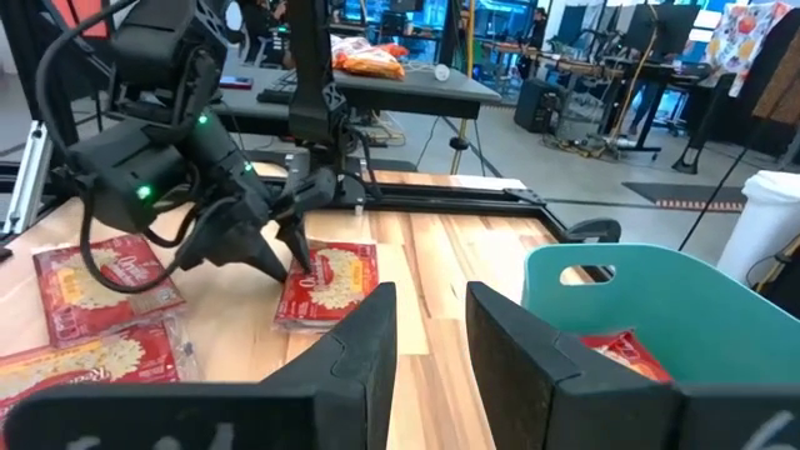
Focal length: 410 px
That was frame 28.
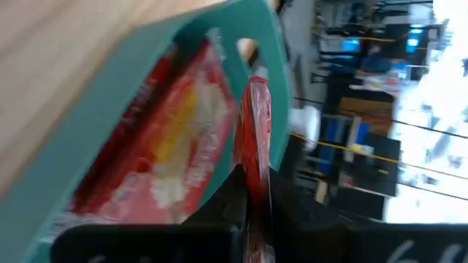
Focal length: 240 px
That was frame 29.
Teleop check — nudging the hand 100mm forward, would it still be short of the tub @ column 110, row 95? nope
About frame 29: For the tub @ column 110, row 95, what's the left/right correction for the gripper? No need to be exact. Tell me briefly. That's 90mm to the left.
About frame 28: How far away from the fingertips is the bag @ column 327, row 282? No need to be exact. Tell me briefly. Something like 348mm.
